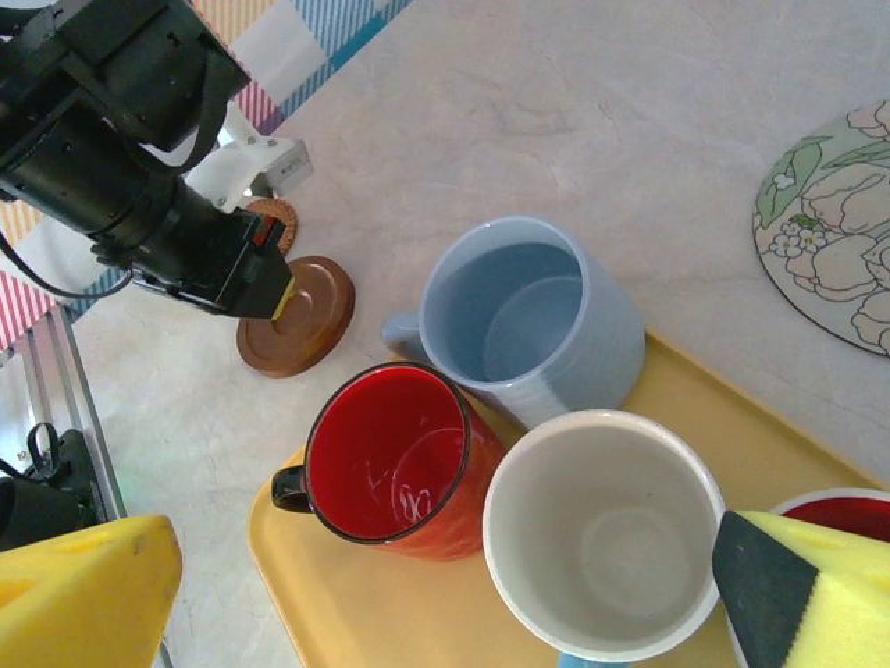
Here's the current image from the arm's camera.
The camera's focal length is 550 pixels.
Of the red cup near (403, 458) and the white cup near (604, 508), the object located farther from the end-effector's fingertips is the red cup.
To reach the horizontal middle of the picture, the floral coaster near (823, 198) must slide left.
To reach the white cup near (604, 508), the brown coaster near (282, 347) would have to move horizontally in the image, toward the right.
To avoid the blue cup near (523, 320), the gripper should sidestep left.
Considering only the image's vertical axis, the way the white cup near (604, 508) lies from the brown coaster near (282, 347) is down.
